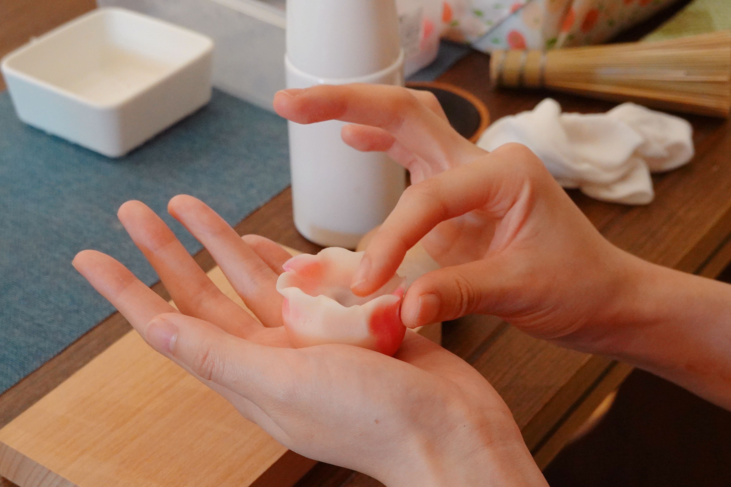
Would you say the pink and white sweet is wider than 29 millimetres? yes
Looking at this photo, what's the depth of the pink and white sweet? I'd say 409 millimetres.
